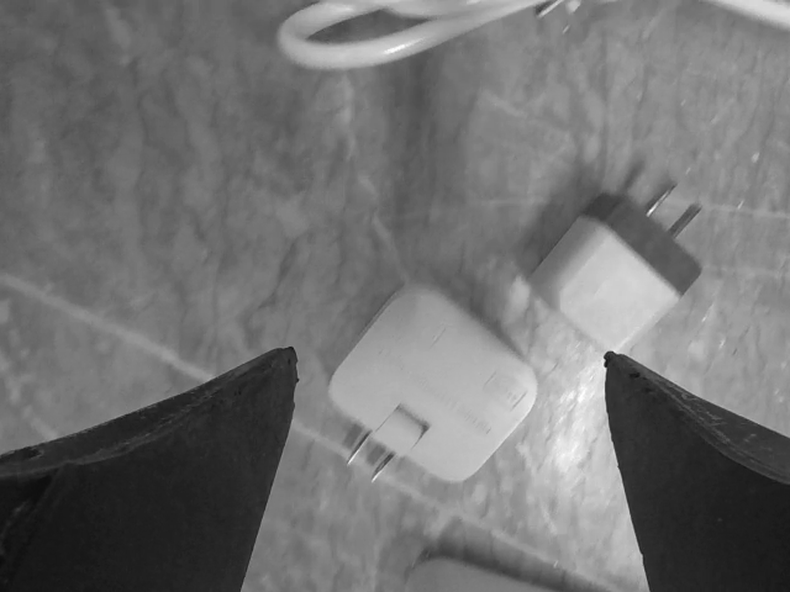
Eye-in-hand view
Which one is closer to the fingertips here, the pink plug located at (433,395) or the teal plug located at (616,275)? The pink plug.
